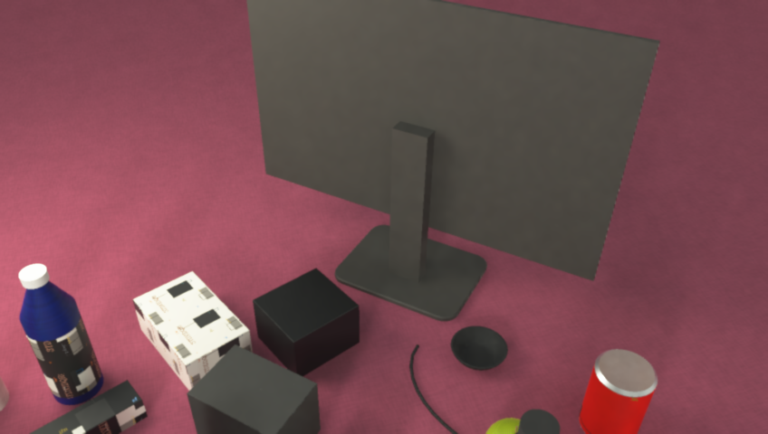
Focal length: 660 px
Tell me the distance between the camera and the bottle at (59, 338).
81.0cm
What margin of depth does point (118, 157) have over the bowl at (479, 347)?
41.6cm
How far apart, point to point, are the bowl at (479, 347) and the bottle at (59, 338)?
56.4cm
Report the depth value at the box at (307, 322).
90.1cm
